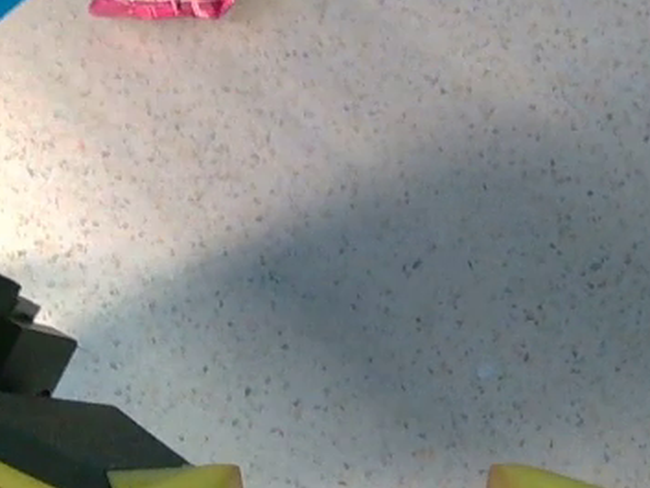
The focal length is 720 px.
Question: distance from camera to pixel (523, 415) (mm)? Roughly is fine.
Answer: 315

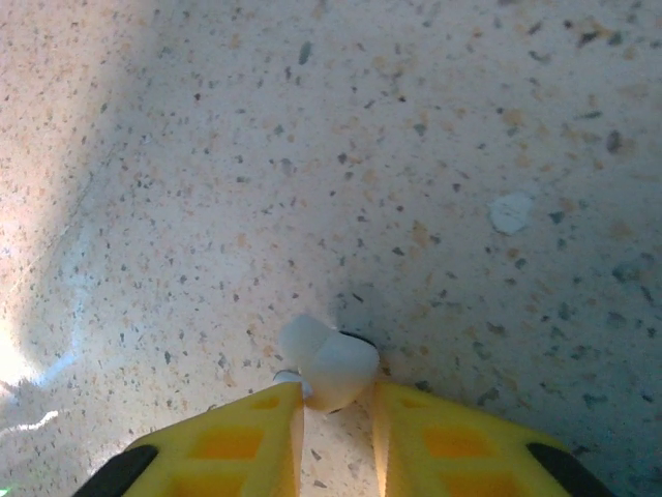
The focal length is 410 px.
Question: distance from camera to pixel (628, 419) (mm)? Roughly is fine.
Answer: 68

